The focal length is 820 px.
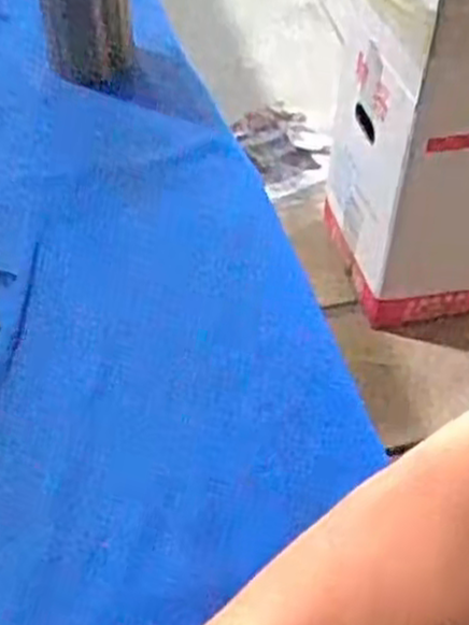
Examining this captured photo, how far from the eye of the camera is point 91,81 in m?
0.716

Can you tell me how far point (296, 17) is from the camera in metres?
2.388

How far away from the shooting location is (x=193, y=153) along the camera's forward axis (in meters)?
0.623

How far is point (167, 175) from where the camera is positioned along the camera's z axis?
2.000 feet

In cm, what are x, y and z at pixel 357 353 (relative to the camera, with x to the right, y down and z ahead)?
(19.4, 6.9, 132.8)

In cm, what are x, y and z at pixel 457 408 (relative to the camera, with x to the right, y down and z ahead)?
(33.7, 15.0, 127.4)

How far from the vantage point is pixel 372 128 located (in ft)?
4.012

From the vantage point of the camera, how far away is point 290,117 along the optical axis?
74.34 inches

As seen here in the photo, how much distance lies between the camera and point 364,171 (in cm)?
128.6

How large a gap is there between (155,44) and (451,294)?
2.396 ft

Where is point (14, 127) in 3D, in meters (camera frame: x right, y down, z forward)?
(-0.175, -0.145, 0.654)

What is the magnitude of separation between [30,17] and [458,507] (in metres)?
0.527

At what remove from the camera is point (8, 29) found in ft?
2.245

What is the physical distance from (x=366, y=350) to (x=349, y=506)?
0.987 m

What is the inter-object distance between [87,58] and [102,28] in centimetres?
3.0

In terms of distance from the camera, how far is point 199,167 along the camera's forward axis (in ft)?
2.009
